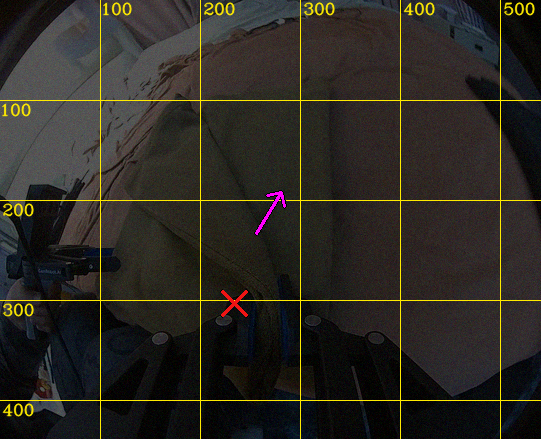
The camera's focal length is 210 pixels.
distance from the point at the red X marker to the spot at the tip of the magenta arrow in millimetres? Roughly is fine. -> ~108 mm
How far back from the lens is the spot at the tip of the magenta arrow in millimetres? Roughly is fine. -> ~184 mm
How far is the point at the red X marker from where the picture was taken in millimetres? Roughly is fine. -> ~101 mm
